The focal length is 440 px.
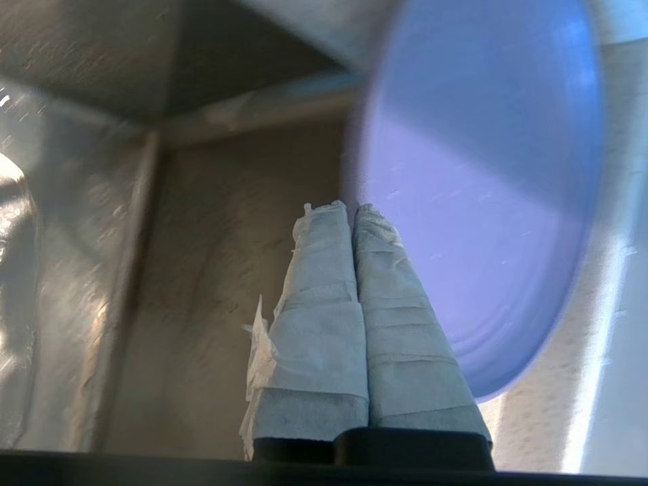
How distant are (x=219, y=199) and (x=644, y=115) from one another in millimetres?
259

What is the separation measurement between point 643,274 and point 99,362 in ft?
1.223

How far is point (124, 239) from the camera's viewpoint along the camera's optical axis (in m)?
0.328

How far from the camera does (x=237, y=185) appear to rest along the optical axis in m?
0.252

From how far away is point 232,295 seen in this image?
0.242 metres

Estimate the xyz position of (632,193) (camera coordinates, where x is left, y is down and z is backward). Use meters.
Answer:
(-0.182, -0.029, -0.262)

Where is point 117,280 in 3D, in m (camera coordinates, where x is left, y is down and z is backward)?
(0.160, 0.029, -0.328)

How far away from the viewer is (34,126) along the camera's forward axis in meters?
0.283

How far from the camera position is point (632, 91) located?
0.871 feet

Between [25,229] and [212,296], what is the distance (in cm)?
14.9

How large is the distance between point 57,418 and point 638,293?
0.396m

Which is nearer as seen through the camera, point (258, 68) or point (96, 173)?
point (258, 68)

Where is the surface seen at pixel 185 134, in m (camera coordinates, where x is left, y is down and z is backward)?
(0.098, -0.076, -0.300)

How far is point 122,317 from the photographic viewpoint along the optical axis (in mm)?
329

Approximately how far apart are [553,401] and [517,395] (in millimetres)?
20

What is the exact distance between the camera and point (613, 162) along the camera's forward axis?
26.5 cm

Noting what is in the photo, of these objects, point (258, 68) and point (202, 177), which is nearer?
point (258, 68)

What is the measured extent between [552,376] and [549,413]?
0.022m

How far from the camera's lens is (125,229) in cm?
32.9

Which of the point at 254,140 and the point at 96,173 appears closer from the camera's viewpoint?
the point at 254,140

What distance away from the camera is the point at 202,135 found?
0.285 meters
